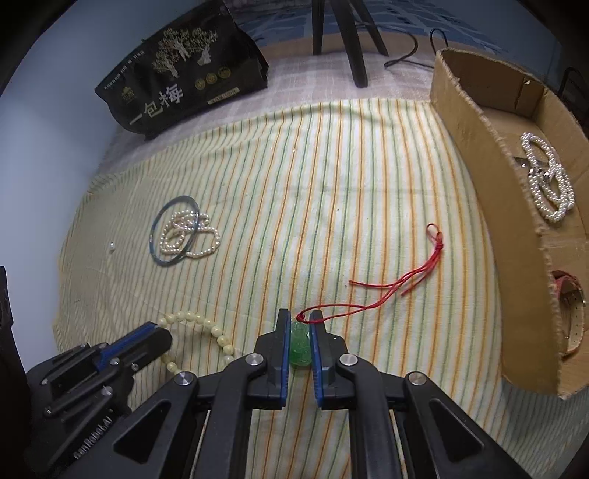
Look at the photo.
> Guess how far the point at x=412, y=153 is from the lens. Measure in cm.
It's about 14.8 centimetres away.
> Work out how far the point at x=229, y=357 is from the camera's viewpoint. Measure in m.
Looks like 0.143 metres.
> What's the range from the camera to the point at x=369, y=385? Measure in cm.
6.5 centimetres from the camera.
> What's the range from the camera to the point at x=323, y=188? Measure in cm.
Approximately 16.1 centimetres.
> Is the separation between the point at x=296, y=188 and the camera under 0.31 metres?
yes
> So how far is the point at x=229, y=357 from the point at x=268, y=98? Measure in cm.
About 27.0 centimetres apart.
